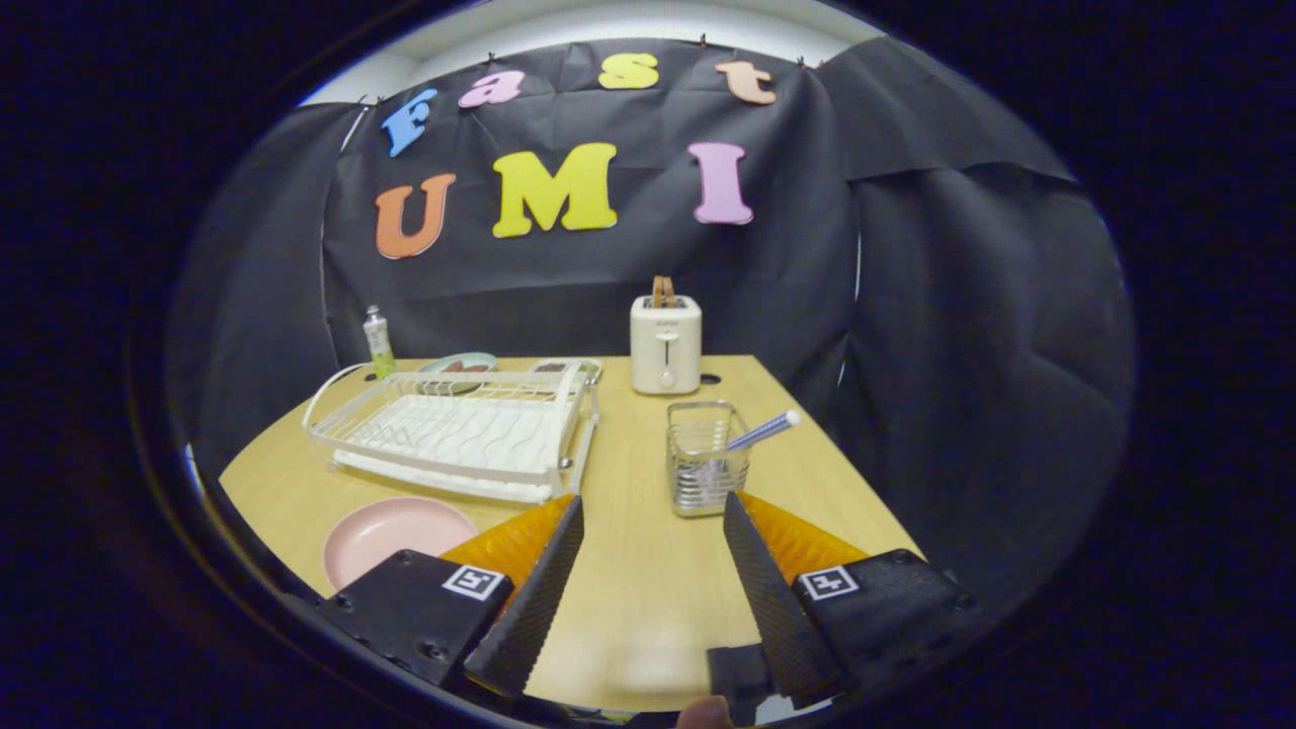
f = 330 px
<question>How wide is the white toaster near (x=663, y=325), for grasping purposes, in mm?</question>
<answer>117 mm</answer>
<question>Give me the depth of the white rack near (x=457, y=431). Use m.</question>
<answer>0.423 m, roughly.</answer>
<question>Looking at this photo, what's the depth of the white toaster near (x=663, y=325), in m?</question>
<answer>The white toaster near (x=663, y=325) sits about 0.523 m away.</answer>
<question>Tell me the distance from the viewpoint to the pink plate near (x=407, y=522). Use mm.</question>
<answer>Maybe 230 mm.</answer>
